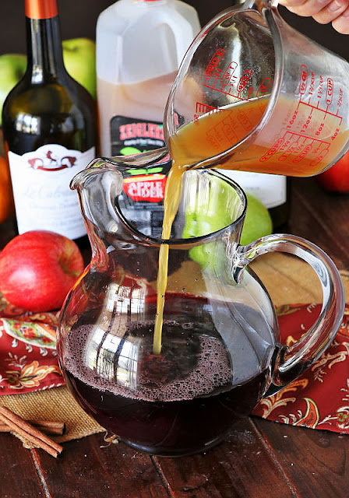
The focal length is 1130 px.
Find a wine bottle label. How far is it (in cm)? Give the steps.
Position in the image: (48, 189)
Edge pixels: (45, 145), (51, 230)
Apparent size = sqrt((51 - 45)^2 + (230 - 145)^2) = 85 px
Real size ≈ 8.5 cm
Depth = focal length * real size / apparent size = 1130 * 8.5 / 85 = 113.0 cm
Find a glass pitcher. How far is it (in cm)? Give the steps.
Position in the image: (193, 317)
Edge pixels: (142, 156), (202, 450)
Apparent size = sqrt((202 - 142)^2 + (450 - 156)^2) = 300 px
Real size ≈ 22.2 cm
Depth = focal length * real size / apparent size = 1130 * 22.2 / 300 = 83.6 cm
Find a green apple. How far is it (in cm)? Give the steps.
Position in the image: (220, 220)
Edge pixels: (189, 250), (262, 204)
Apparent size = sqrt((262 - 189)^2 + (250 - 204)^2) = 86 px
Real size ≈ 6.9 cm
Depth = focal length * real size / apparent size = 1130 * 6.9 / 86 = 90.7 cm
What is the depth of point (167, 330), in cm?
84.1
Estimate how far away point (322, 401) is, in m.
0.925
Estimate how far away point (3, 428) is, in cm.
90.5
